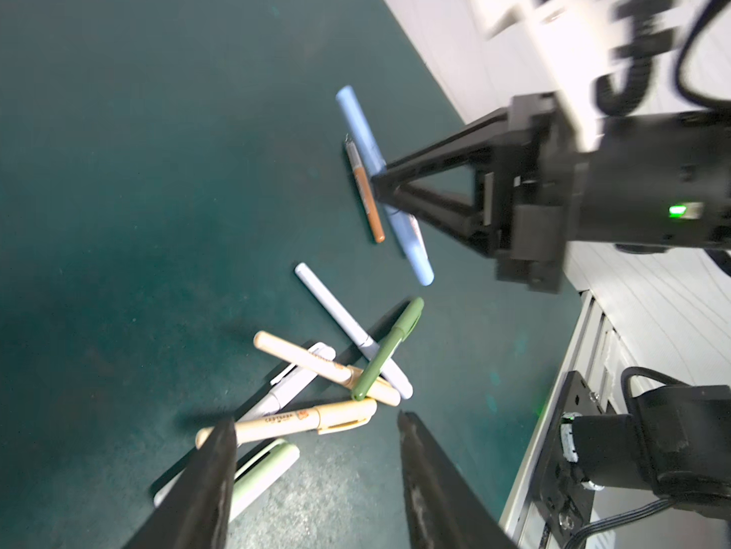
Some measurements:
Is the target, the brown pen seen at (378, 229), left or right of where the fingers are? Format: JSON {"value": "right"}
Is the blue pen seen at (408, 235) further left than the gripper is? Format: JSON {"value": false}
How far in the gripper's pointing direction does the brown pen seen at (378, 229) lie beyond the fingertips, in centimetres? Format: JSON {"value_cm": 25.2}
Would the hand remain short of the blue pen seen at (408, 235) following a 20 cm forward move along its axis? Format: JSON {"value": false}
